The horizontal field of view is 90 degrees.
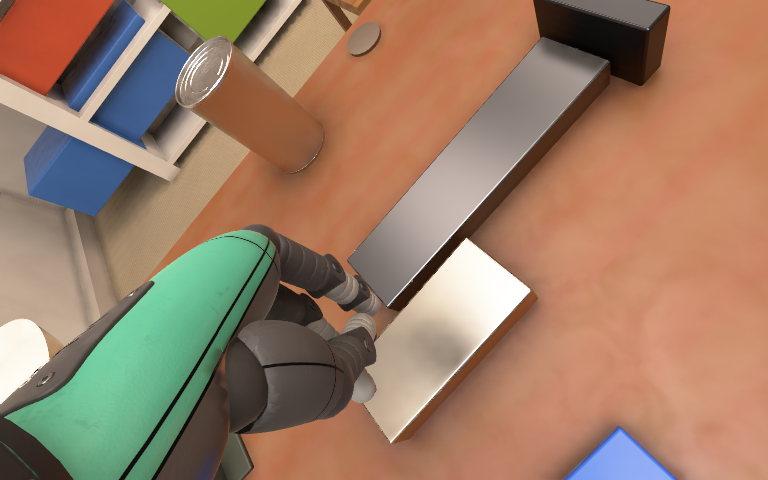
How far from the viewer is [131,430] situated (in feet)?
0.21

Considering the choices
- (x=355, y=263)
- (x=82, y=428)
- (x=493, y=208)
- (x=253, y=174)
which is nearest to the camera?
(x=82, y=428)

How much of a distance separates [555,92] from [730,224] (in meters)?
0.14

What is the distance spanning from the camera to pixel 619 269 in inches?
9.87

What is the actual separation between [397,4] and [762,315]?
42.8 cm

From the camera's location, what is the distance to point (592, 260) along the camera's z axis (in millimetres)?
260

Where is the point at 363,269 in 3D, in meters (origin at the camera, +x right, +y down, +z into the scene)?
(-0.017, 0.024, 0.315)

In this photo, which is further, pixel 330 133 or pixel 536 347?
pixel 330 133

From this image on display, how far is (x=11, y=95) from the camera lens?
58.45 inches

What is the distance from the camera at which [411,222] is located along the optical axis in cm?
30.7

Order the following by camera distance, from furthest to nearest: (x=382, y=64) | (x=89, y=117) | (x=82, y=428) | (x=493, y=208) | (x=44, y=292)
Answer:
(x=44, y=292) → (x=89, y=117) → (x=382, y=64) → (x=493, y=208) → (x=82, y=428)

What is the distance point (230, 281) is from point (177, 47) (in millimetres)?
2093

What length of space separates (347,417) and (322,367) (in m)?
0.23

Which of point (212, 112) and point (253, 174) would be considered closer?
point (212, 112)

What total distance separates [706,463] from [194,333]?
263 mm

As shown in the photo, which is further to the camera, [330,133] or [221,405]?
[330,133]

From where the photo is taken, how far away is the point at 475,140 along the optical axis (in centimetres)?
30.2

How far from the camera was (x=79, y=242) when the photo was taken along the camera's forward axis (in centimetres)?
214.0

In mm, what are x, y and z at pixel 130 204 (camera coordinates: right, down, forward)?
(-1452, -203, 2202)

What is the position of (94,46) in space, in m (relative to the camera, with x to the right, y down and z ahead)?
(-1.309, -0.875, 1.739)

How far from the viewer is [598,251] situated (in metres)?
0.26

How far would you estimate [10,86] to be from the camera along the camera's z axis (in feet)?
4.82

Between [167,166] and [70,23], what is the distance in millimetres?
688
